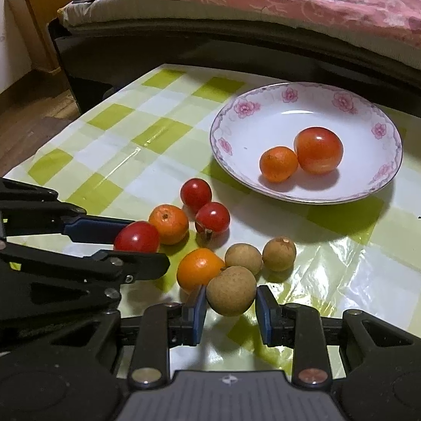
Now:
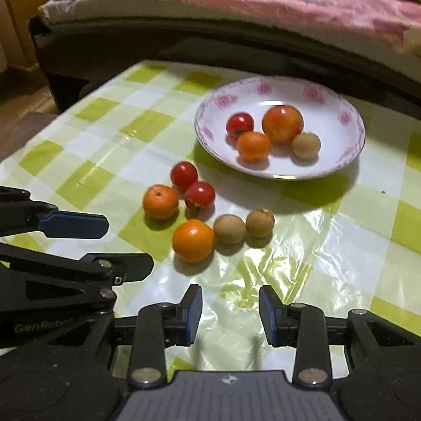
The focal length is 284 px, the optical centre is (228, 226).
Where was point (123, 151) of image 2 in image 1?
[133, 163]
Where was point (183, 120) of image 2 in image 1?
[200, 130]
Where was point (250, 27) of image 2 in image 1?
[274, 28]
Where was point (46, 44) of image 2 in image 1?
[67, 47]
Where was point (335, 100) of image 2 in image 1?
[368, 110]
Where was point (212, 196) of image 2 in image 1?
[226, 219]
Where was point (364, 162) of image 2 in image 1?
[400, 182]
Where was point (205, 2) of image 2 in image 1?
[224, 0]
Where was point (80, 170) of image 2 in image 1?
[87, 183]
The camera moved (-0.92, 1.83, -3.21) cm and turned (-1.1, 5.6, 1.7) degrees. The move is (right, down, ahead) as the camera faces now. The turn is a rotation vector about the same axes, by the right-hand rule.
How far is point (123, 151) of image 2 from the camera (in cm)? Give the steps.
Same point in image 1: (133, 163)
Lens distortion: too large to triangulate
Depth by eye ≈ 31.8 cm
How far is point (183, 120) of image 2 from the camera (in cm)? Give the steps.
Same point in image 1: (200, 130)
Lens distortion: too large to triangulate
Depth by eye ≈ 34.3 cm
